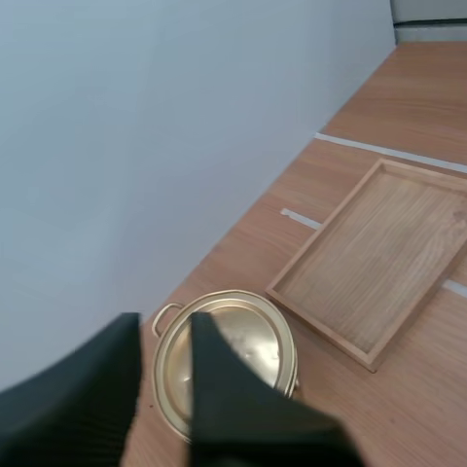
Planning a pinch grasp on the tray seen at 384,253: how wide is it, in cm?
Best guess: 16.5 centimeters.

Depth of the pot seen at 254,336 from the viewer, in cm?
It's 41.5 centimeters away.

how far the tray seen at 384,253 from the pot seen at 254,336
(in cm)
My estimate is 20.0 centimeters.

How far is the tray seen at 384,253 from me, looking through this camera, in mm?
About 471 millimeters.

